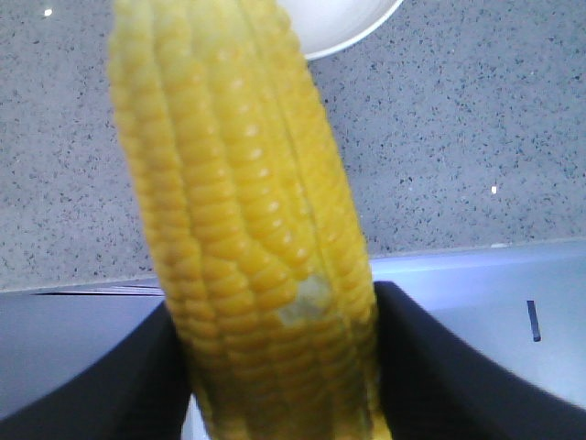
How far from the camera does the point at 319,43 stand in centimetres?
29.3

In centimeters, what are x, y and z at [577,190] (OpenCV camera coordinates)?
(18.5, -0.7, 28.5)

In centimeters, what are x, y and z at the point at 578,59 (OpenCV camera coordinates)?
(19.8, -9.6, 30.5)

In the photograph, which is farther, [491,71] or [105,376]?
[491,71]

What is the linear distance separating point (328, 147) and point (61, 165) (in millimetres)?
257

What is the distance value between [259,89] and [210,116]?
1.1 cm

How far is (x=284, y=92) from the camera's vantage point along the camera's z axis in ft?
0.28

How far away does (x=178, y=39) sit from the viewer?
0.263ft

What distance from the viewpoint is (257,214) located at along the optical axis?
0.274 ft

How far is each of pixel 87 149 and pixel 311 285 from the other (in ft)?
0.84

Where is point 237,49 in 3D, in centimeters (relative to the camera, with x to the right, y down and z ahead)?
(-0.8, -2.7, 8.2)

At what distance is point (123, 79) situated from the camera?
0.272 feet

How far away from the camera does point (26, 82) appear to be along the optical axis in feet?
1.02

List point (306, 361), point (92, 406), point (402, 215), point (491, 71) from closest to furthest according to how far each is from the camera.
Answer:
1. point (92, 406)
2. point (306, 361)
3. point (402, 215)
4. point (491, 71)

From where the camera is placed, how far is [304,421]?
0.301 ft

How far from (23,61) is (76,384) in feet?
1.01

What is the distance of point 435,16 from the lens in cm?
31.5

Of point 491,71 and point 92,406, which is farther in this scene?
point 491,71

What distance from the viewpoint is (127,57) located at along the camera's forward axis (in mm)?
82

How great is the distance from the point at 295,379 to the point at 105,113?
265mm

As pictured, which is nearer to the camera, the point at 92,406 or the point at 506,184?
the point at 92,406

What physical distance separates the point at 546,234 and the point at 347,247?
24.1 centimetres

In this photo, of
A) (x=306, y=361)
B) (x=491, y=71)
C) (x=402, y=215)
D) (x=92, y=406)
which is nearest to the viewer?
(x=92, y=406)
